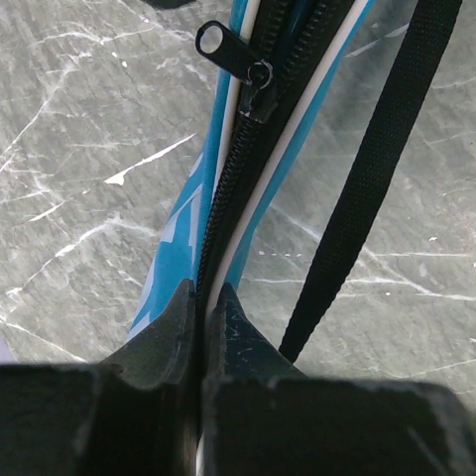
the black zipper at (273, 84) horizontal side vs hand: right
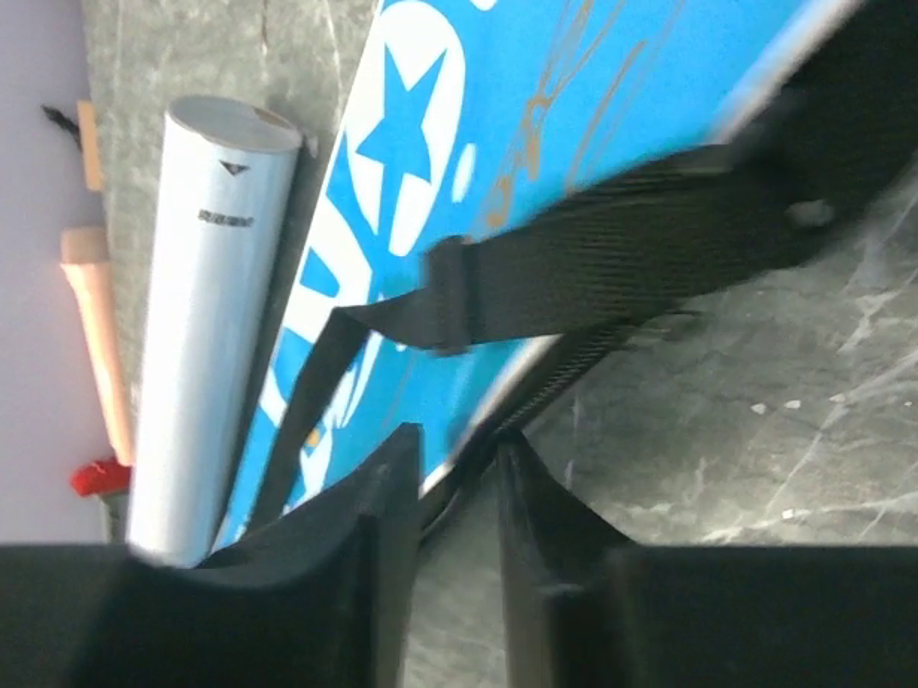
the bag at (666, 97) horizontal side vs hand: right
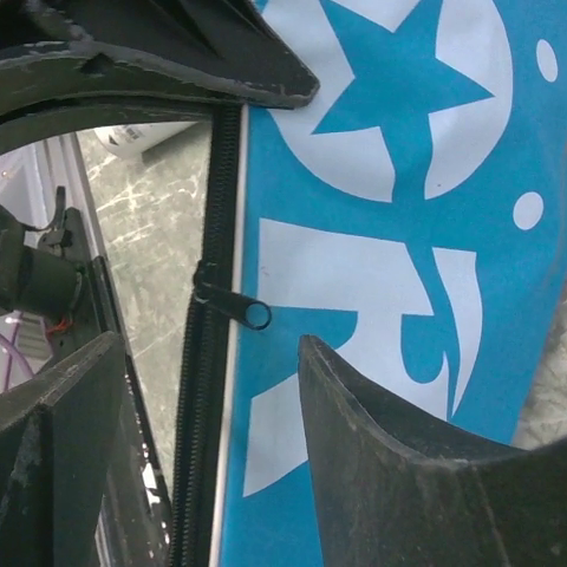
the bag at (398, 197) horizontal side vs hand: right
